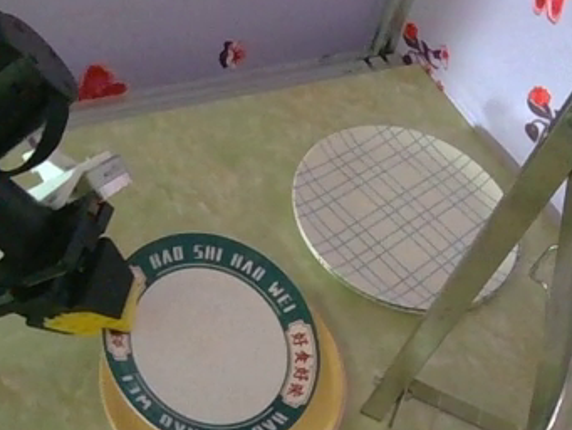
the point at (430, 86) observed depth: 88.4 centimetres.
the point at (373, 361) observed depth: 60.3 centimetres.
the point at (490, 180) observed depth: 75.3 centimetres.
the point at (321, 71) observed depth: 91.1 centimetres.
